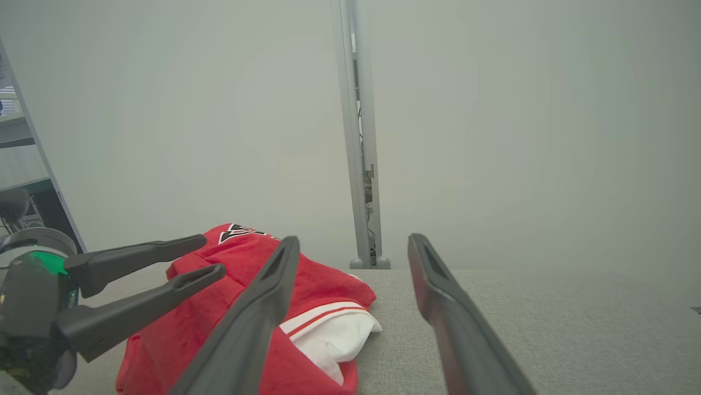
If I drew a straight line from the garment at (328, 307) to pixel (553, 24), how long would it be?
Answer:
Best guess: 69 cm.
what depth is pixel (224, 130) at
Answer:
That's 70 cm.
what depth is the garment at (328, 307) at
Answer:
Looks like 26 cm.
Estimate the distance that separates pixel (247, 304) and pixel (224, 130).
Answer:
Roughly 73 cm.
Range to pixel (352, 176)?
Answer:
Looks like 69 cm.
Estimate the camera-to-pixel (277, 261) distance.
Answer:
Looks like 9 cm.
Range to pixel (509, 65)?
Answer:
56 cm, roughly.
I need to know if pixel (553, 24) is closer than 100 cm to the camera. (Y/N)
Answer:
Y.
